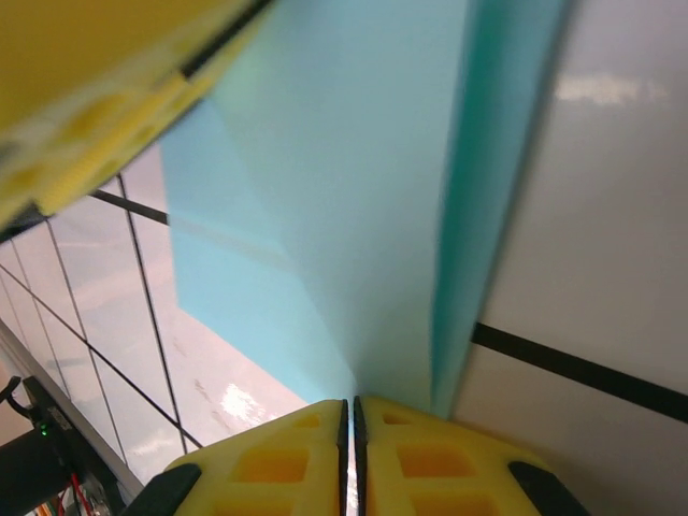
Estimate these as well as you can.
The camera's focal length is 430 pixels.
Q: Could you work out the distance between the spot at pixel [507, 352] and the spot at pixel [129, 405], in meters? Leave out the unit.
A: 0.223
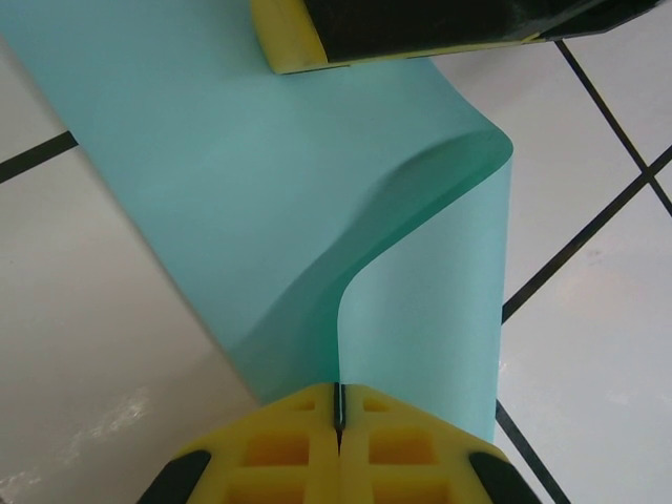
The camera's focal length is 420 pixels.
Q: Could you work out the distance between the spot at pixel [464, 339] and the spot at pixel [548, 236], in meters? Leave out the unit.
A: 0.047
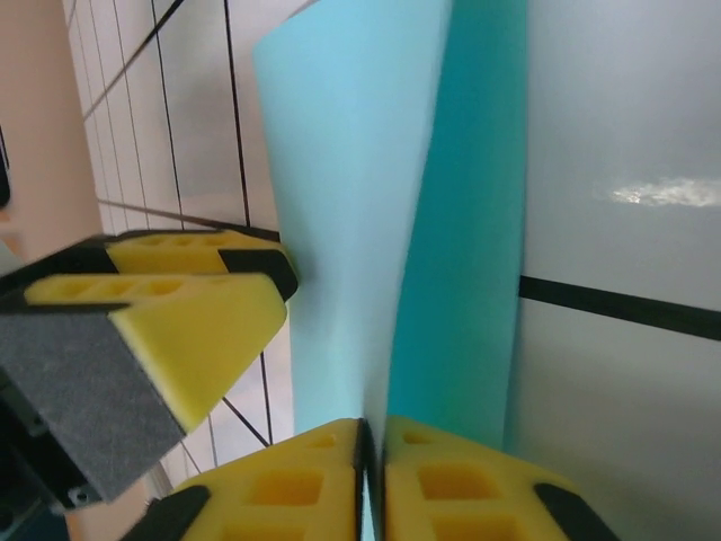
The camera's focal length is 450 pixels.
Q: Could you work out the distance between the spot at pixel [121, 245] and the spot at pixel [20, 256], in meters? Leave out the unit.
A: 0.558
